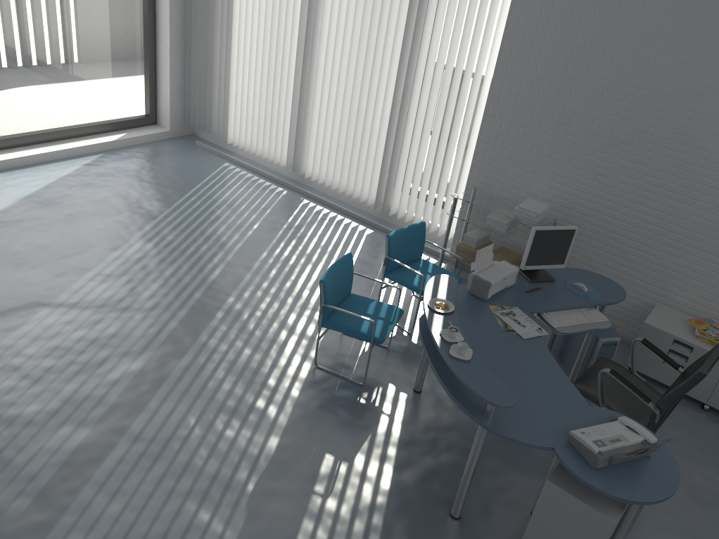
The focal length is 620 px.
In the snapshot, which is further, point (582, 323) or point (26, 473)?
point (582, 323)

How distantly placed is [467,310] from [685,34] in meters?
2.55

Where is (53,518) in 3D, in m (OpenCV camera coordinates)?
(-1.53, 1.25, 3.13)

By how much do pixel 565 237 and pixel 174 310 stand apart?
296 centimetres

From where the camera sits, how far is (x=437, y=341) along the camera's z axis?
338 cm

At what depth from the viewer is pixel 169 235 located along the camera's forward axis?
5841 millimetres

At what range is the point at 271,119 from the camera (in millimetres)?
7181

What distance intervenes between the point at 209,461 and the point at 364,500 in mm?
915

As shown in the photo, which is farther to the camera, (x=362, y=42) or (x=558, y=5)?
(x=362, y=42)

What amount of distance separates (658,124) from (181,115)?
578 cm

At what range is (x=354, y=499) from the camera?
138 inches

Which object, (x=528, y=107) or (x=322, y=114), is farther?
(x=322, y=114)

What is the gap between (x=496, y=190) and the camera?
568 centimetres

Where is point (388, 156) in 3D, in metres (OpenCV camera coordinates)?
(0.30, -1.17, 6.46)

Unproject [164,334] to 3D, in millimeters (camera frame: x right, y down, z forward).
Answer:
(-1417, 472, 4546)

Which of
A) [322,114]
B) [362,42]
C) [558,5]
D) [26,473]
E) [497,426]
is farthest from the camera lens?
[322,114]

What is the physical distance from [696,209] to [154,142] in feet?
20.2

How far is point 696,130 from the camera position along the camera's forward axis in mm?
4554

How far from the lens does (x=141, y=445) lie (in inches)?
142

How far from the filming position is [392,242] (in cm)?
493

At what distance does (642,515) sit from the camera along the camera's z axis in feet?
12.2

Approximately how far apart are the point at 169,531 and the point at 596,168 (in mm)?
4082

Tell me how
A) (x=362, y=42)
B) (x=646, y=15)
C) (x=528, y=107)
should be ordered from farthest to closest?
(x=362, y=42), (x=528, y=107), (x=646, y=15)
